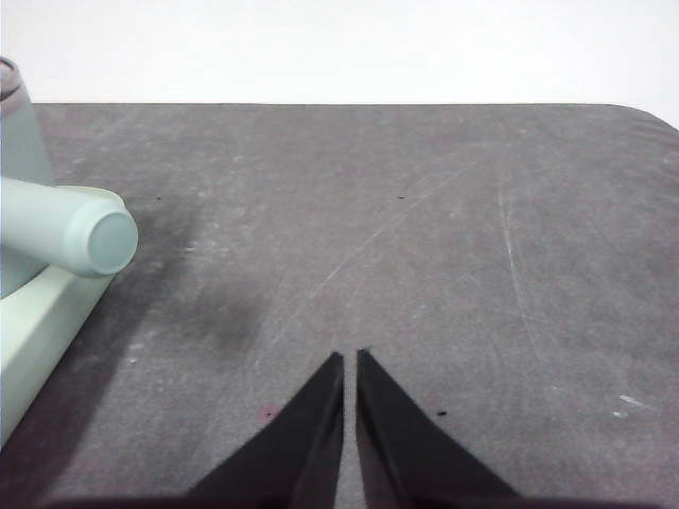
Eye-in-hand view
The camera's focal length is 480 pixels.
<question>From the camera's point of view, is the point at 480,33 more than 1m away?
A. Yes
B. No</question>
<answer>B.</answer>
<question>I wonder if the point at 280,477 is further away from the camera than the point at 474,32.
A. Yes
B. No</question>
<answer>B.</answer>
<question>How much farther away does the point at 218,157 sit than the point at 283,445?
A. 0.444m
B. 0.210m
C. 0.938m</question>
<answer>A.</answer>
<question>Estimate depth: the point at 317,418.
A. 0.024m
B. 0.087m
C. 0.046m
D. 0.012m</question>
<answer>B.</answer>
